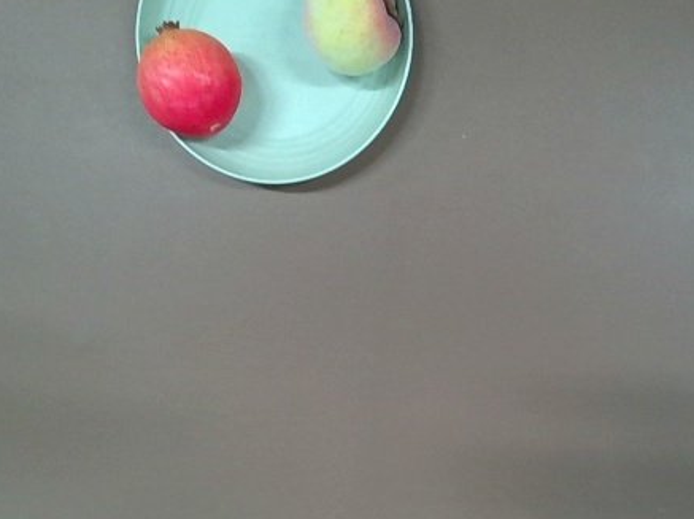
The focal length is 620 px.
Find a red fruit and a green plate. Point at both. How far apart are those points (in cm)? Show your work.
Red fruit: at (191, 80), depth ≈ 45.4 cm
Green plate: at (281, 134), depth ≈ 52.4 cm
Gap across the image ≈ 6.0 cm
Depth gap = 52.4 - 45.4 = 7.0 cm
Distance = √(gap across the image² + depth gap²) = √(6.0² + 7.0²) = 9.2 cm
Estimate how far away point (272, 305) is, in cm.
55.2
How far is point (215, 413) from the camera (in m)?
0.572
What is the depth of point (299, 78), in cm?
51.7
